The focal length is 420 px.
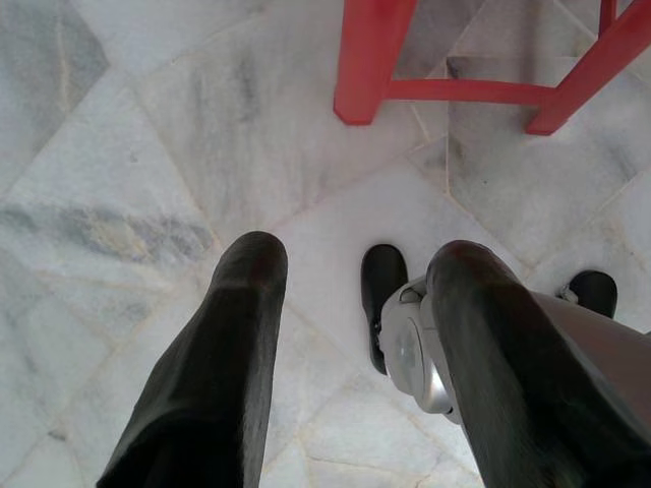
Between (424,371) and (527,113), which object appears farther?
(527,113)

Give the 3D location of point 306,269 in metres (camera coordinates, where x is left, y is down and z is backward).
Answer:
(0.036, 0.039, -0.649)

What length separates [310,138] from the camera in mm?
642

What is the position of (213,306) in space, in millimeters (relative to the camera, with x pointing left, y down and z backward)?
(20, 11, -72)

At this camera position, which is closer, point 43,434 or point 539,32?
point 539,32

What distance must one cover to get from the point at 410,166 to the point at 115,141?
47.5 cm

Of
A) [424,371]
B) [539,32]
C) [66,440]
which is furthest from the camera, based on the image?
[66,440]

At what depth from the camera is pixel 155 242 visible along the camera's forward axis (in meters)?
0.666

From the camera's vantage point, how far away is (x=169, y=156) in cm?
66.0

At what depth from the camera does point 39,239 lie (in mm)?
682

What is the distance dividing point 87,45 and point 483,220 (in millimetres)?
693

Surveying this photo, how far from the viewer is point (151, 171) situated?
66.3 cm

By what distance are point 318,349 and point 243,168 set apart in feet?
1.013

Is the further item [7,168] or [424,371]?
[7,168]

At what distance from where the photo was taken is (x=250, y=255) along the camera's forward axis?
92 mm

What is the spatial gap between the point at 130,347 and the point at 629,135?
848 millimetres

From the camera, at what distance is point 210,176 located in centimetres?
65.6

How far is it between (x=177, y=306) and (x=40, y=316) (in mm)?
241

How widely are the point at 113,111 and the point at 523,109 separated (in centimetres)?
64.6

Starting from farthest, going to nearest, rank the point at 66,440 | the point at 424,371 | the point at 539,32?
the point at 66,440
the point at 539,32
the point at 424,371

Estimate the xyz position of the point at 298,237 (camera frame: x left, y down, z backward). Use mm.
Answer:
(49, -12, -648)

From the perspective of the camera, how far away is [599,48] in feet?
1.289

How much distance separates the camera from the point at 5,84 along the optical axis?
68.0 cm
